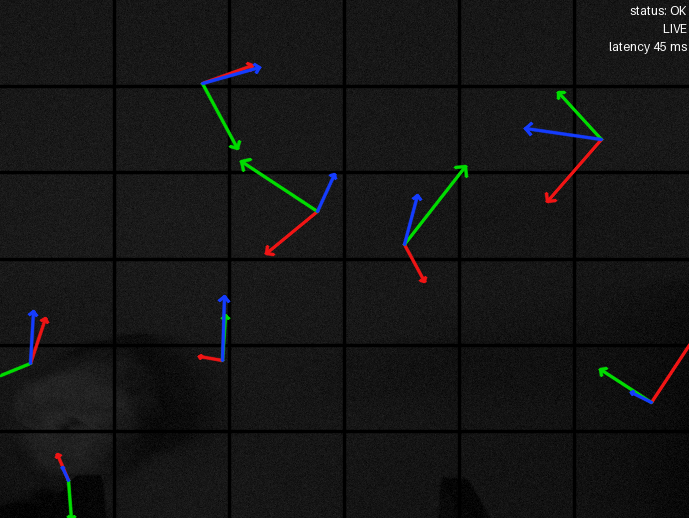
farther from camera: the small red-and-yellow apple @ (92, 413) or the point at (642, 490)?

point at (642, 490)

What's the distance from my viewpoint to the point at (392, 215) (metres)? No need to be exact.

0.30

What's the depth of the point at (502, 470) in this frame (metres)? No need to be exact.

0.31

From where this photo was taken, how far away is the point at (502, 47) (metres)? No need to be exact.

0.29

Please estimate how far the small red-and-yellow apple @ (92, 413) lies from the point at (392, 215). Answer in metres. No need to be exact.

0.18

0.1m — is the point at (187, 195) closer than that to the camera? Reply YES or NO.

NO

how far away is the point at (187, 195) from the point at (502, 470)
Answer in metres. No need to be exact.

0.23

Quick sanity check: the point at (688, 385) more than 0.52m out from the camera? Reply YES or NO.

NO

